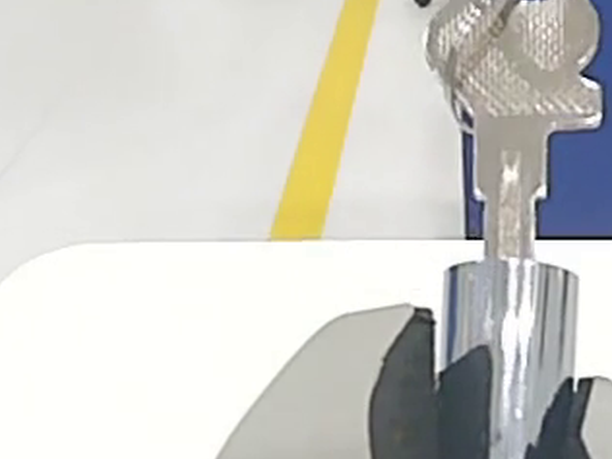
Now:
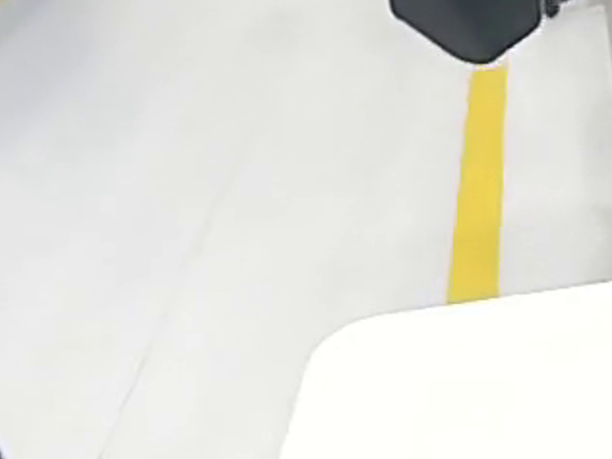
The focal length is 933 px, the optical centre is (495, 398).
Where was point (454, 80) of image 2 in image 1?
[310, 52]
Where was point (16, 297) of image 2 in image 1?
out of view
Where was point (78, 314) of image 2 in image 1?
out of view
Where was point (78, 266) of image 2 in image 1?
out of view
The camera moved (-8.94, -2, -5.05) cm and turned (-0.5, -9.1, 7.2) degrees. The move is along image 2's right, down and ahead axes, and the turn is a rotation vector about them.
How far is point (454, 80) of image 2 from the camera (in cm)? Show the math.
In image 1: (310, 52)
Lens distortion: small
Corrected for the turn = (310, 52) rotated by (0.5, 9.1, -7.2) degrees = (418, 67)
Parallax in x = 418 - 454 = -36 px
Pixels from centre = 418 - 495 = -77 px
Depth = (focal length * move right - pixels from centre * move ahead) / parallax = (933 * (-8.94) - (-77) * (-5.05)) / (-36) = (-8341.02 - 388.85) / (-36) = -8729.87 / (-36) = 242.5 cm
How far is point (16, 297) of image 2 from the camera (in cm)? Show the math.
In image 1: out of view, so can't triangulate
Depth by eye ~ 211.6 cm
